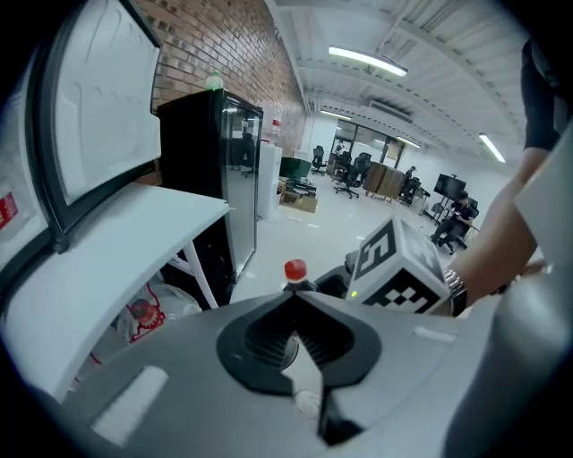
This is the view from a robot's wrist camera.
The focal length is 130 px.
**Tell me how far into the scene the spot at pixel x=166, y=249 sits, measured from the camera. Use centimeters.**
About 13 cm from the camera.

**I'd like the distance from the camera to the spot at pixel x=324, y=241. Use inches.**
About 59 in from the camera.

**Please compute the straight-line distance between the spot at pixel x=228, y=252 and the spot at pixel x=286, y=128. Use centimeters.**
approx 305 cm

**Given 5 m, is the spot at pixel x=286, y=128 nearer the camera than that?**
yep

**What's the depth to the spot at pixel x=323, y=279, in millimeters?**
Maybe 215 mm.

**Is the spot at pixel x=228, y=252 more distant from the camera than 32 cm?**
yep

